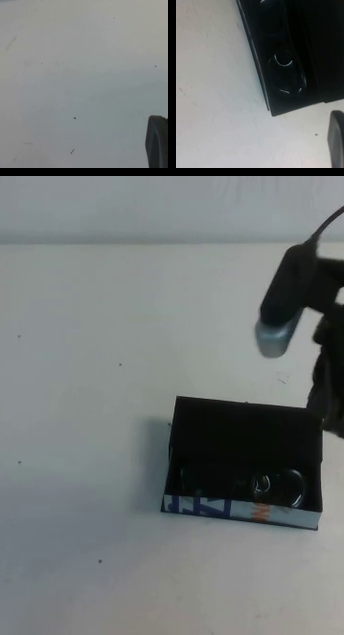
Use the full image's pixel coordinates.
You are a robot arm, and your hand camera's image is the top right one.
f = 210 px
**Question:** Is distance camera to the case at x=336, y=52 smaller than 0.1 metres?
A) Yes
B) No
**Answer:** B) No

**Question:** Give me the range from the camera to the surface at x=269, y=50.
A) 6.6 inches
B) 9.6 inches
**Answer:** B) 9.6 inches

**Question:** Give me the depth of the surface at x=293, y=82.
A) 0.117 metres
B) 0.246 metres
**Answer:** B) 0.246 metres

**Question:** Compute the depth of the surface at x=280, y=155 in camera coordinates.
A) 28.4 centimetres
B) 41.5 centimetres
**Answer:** A) 28.4 centimetres

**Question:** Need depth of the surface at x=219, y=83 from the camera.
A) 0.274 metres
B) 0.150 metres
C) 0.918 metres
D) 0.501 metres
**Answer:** A) 0.274 metres

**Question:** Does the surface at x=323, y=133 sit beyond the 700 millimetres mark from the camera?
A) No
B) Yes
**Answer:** A) No

